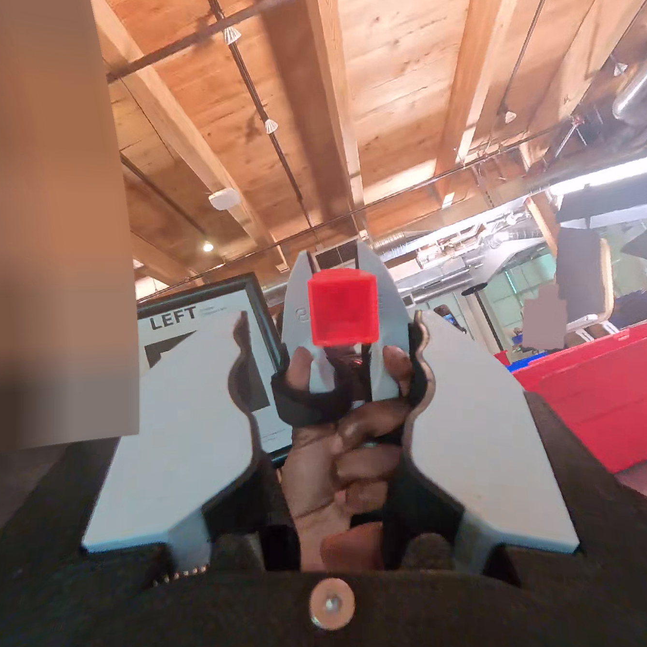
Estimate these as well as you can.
depth to the framed marker sign @ [210, 325]:
12 centimeters.
camera-to-spot at [557, 78] distance:
420 centimeters.
the spot at [316, 107] depth estimate:
353 centimeters.
deeper of the spot at [417, 131] and the spot at [398, 36]:
The spot at [417, 131].
depth at the spot at [192, 97]:
301 centimeters.
the spot at [14, 524] depth from viewpoint:
6 centimeters.
